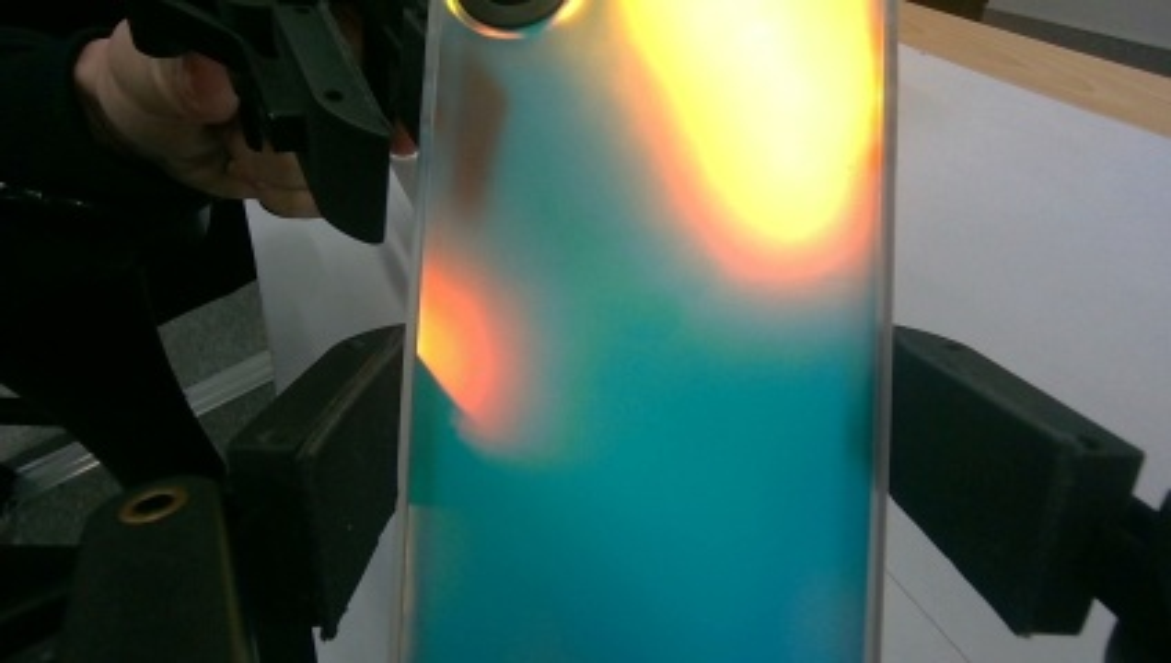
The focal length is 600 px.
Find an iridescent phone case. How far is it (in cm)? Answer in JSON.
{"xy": [647, 368], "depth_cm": 7.9}
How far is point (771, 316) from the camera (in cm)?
7.9
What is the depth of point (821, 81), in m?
0.08
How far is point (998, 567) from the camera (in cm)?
7.2
